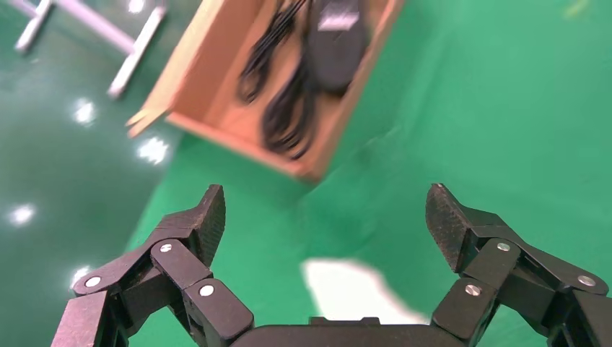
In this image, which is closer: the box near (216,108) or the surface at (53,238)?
box near (216,108)
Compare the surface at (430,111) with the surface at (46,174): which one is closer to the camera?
surface at (430,111)
